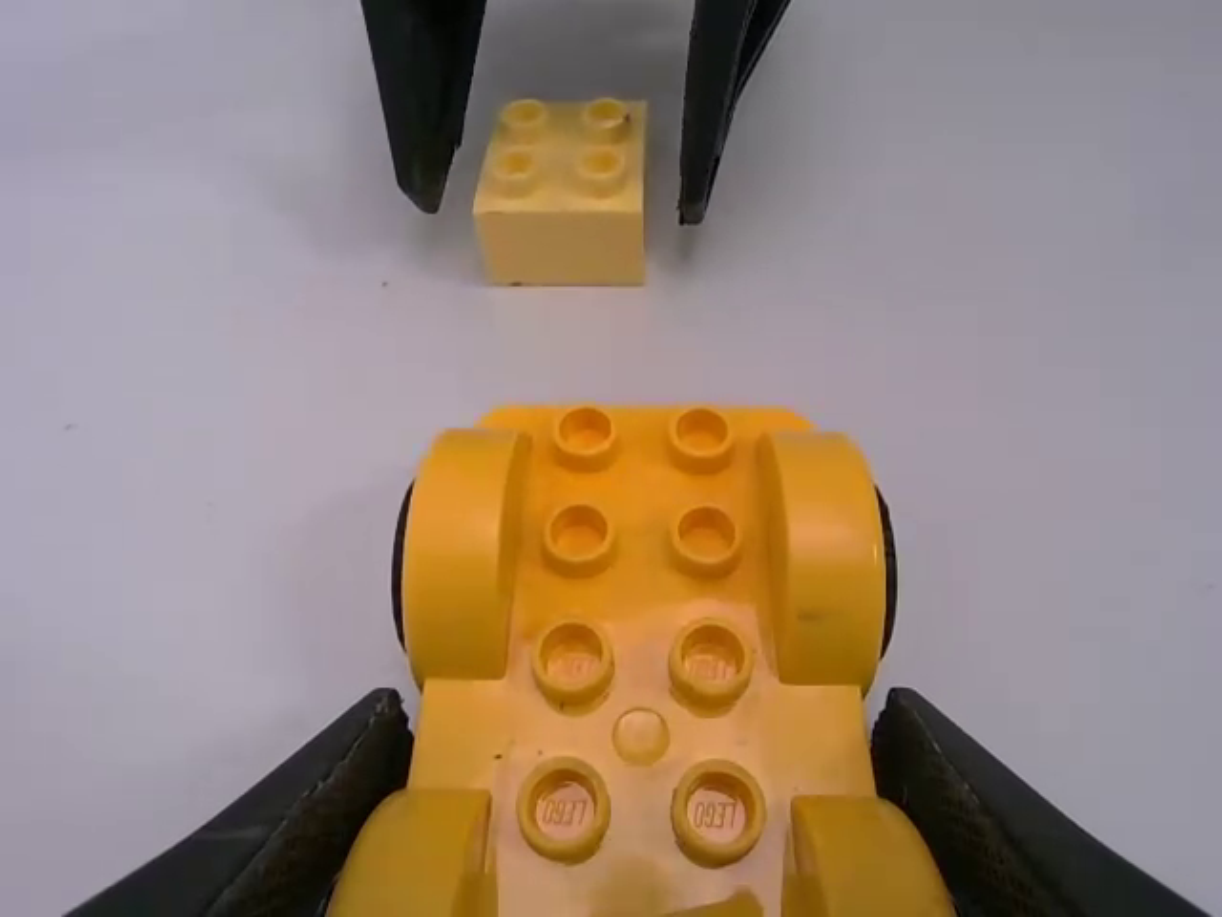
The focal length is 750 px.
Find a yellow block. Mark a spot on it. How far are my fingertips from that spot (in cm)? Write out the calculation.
Where the fingertips would meet: at (631, 736), depth: about 9.5 cm
Yellow block: at (562, 180), depth: about 14.1 cm
Forward = object depth - fingertip depth = 14.1 - 9.5 = 4.6 cm
Right of the fingertips: about -1.3 cm
Down from the fingertips: about -8.9 cm
Distance = sqrt(forward^2 + right^2 + down^2) = sqrt(4.6^2 + (-1.3)^2 + (-8.9)^2) = 10.1 cm
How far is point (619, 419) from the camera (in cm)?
10.5
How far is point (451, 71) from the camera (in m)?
0.15
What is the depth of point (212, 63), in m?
0.20
